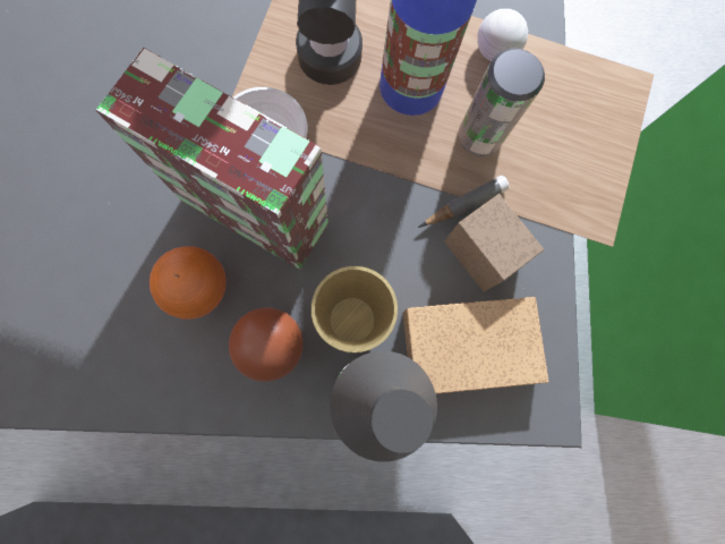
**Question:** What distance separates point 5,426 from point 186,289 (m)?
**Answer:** 0.243

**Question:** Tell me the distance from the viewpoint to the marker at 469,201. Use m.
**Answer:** 0.576

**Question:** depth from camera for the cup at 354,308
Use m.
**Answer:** 0.564

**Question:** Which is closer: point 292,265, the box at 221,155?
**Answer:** box at 221,155

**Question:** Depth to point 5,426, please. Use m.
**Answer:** 0.532

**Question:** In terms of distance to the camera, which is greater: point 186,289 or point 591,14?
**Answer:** point 591,14

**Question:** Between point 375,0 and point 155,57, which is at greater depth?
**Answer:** point 375,0

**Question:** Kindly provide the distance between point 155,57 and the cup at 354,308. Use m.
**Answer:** 0.302

